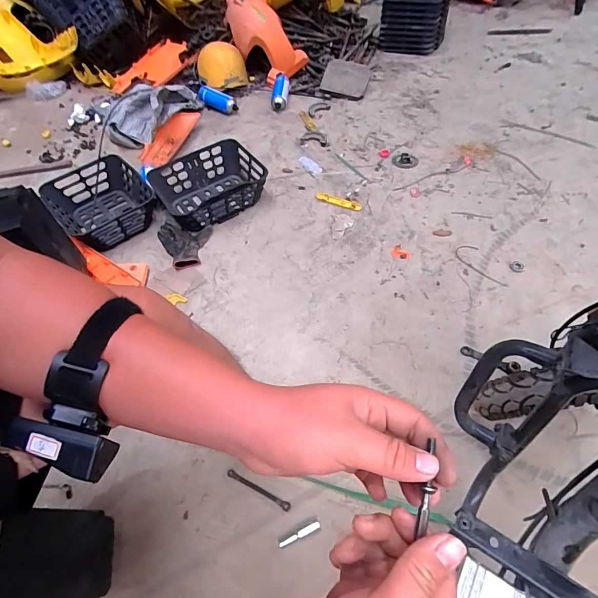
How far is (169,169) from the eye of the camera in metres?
1.176

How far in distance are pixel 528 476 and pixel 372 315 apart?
17.87 inches

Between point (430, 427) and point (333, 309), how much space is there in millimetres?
714

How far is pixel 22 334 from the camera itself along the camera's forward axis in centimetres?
28.3

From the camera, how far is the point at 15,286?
0.925ft

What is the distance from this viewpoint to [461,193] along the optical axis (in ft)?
3.910

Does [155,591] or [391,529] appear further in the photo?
[155,591]

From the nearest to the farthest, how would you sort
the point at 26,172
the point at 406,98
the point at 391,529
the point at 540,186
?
the point at 391,529 < the point at 540,186 < the point at 26,172 < the point at 406,98

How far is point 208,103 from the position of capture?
144.7 cm

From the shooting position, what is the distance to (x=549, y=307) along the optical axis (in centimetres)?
95.2

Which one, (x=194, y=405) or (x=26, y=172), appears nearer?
(x=194, y=405)

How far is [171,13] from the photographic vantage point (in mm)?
1592

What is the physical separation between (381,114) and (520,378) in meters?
1.196

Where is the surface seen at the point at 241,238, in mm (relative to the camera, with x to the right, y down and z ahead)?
(-168, -176, 1115)

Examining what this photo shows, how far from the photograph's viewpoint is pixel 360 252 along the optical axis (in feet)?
3.504

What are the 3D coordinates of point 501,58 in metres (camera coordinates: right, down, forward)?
(0.904, -1.076, 1.705)

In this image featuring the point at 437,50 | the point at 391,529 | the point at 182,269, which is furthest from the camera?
the point at 437,50

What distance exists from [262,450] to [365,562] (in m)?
0.117

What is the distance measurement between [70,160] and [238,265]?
2.697 feet

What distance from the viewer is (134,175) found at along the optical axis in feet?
3.840

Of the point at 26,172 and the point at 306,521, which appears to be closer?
the point at 306,521

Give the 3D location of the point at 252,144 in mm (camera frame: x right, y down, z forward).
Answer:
(-167, -550, 1362)

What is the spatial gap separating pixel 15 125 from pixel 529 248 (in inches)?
73.90
